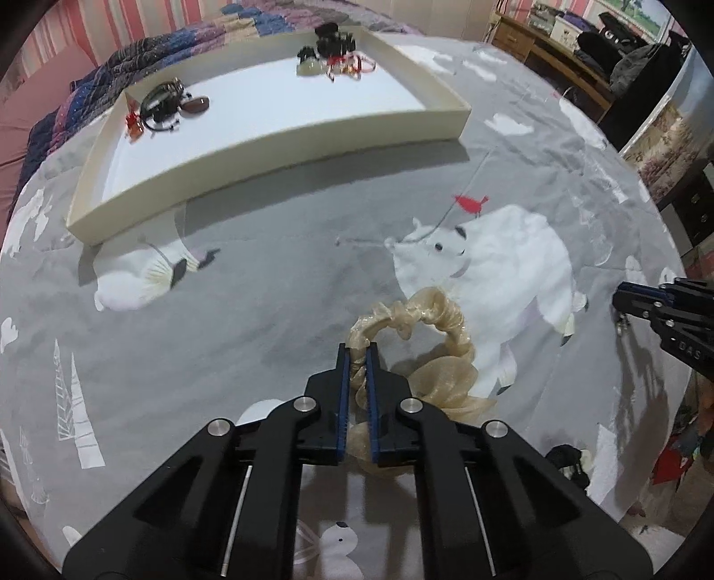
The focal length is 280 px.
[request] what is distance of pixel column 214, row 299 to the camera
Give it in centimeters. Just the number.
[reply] 14.0
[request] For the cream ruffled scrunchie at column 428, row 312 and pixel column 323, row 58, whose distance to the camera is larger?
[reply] pixel column 323, row 58
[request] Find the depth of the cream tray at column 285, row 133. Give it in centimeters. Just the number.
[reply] 14.9
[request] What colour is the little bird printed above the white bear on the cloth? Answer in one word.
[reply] Red
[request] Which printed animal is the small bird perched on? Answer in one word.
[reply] Bear
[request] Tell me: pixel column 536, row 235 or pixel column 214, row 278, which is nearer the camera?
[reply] pixel column 214, row 278
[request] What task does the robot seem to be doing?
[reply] Sorting small accessories into a box
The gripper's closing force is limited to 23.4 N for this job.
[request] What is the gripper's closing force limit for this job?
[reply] The closing force limit is 23.4 N.
